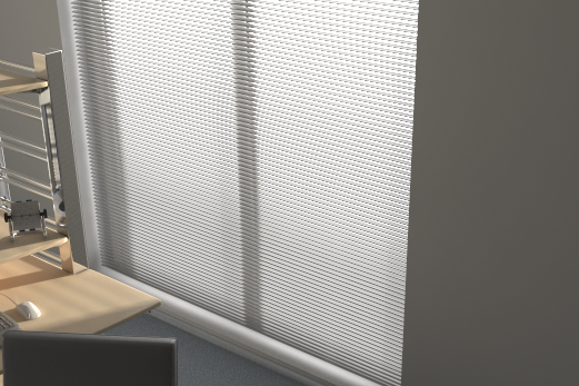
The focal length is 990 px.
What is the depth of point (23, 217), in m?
3.588
